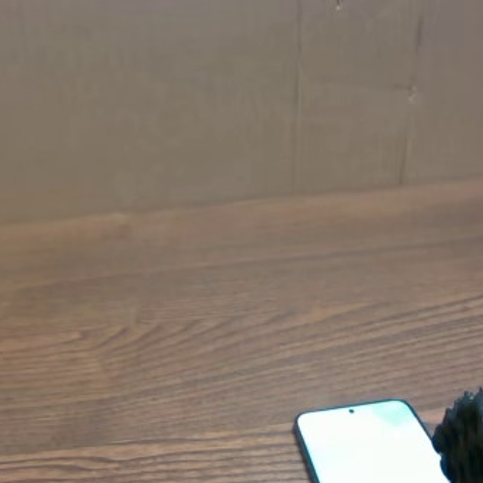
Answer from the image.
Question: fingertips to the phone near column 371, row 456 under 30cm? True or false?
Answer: true

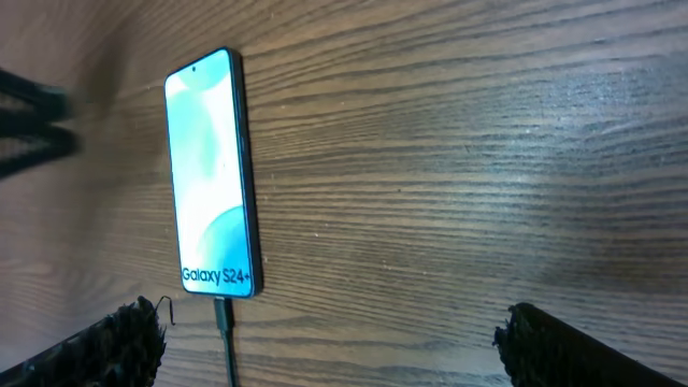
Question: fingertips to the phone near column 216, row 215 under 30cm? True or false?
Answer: true

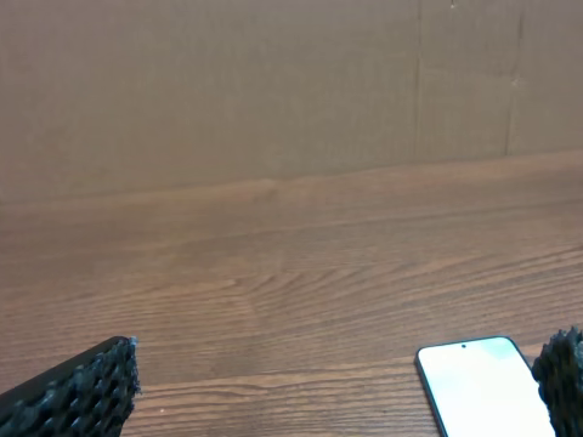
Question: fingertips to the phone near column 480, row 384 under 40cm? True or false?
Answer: true

